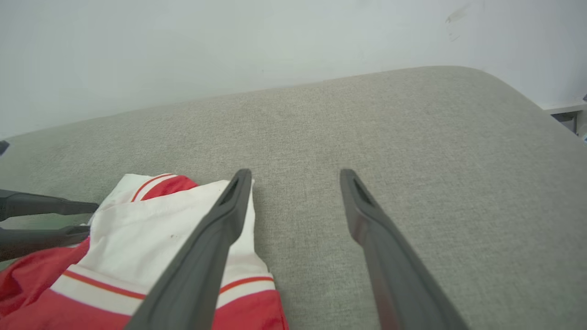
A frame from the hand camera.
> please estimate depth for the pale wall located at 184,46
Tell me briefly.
About 48.1 cm.
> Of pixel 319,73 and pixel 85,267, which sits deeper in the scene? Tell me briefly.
It's pixel 319,73.
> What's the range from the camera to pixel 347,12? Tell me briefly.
Depth: 45.0 cm.
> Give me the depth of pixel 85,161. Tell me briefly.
It's roughly 29.6 cm from the lens.
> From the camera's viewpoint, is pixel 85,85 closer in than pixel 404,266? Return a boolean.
False
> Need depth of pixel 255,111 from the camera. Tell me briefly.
Depth: 32.5 cm.
